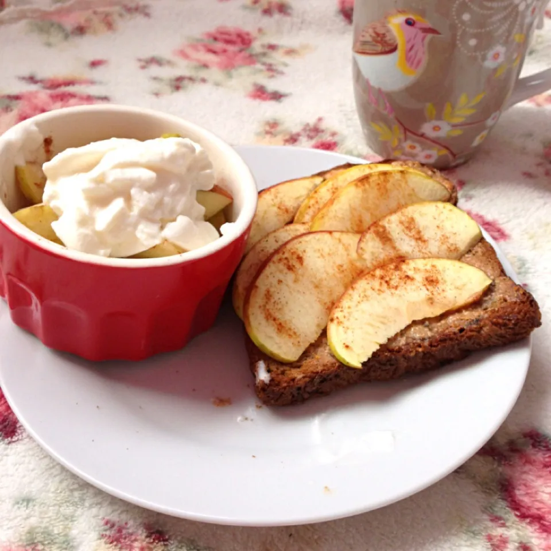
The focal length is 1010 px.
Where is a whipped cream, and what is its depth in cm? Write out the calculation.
Position in the image: (130, 194)
Edges: (44, 198), (211, 187)
Size in pixels = √((211 − 44)² + (198 − 187)²) = 167 px
Physical size ≈ 5.8 cm
Depth = focal length × physical size / size in pixels = 1010 × 5.8 / 167 = 35.1 cm
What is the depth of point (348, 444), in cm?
34.2
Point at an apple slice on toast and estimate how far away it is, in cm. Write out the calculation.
Position in the image: (398, 303)
Edges: (327, 336), (475, 267)
Size in pixels = √((475 − 327)² + (336 − 267)²) = 163 px
Physical size ≈ 5.9 cm
Depth = focal length × physical size / size in pixels = 1010 × 5.9 / 163 = 36.6 cm
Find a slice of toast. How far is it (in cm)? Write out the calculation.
Position in the image: (408, 345)
Edges: (256, 393), (532, 299)
Size in pixels = √((532 − 256)² + (393 − 299)²) = 292 px
Physical size ≈ 10.4 cm
Depth = focal length × physical size / size in pixels = 1010 × 10.4 / 292 = 36.0 cm
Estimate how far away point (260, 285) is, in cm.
37.2
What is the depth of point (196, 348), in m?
0.378
